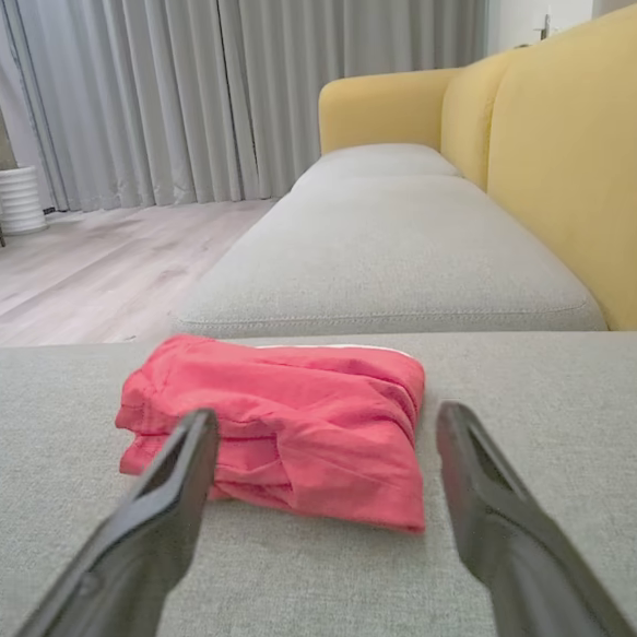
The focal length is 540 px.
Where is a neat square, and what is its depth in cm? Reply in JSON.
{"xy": [286, 437], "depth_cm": 24.3}
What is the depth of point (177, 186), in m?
3.699
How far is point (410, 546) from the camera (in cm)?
24.4
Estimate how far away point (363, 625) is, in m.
0.213
